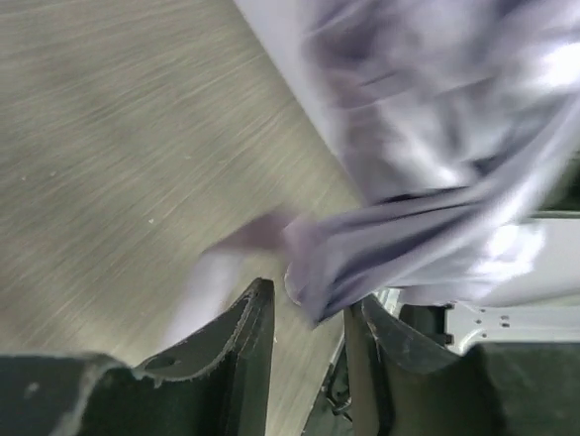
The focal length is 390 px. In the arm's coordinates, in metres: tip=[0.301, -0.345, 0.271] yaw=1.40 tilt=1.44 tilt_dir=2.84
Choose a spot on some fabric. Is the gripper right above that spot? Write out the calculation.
Fabric: pixel (322, 287)
Spot straight below the gripper: (308, 287)
Gap right in the image: about -0.012 m, ignoring height (the point only appears right of the landing spot because of the viewpoint)
Gap up in the image: about -0.008 m
Image right, in the arm's axes = (cos(yaw), sin(yaw)) = (cos(1.40), sin(1.40)) = (0.170, 0.985)
Image up, in the arm's axes = (-sin(yaw), cos(yaw)) = (-0.985, 0.170)
Move = gap right * image right + gap up * image up = -0.012 * (0.170, 0.985) + (-0.008) * (-0.985, 0.170) = (0.006, -0.013) m
New position = tip + move = (0.301, -0.345) + (0.006, -0.013) = (0.307, -0.358) m
Length of the move = sqrt(0.006^2 + (-0.013)^2) = 0.014 m
Lined up (within 0.02 m)? 0.014 < 0.02, so yes
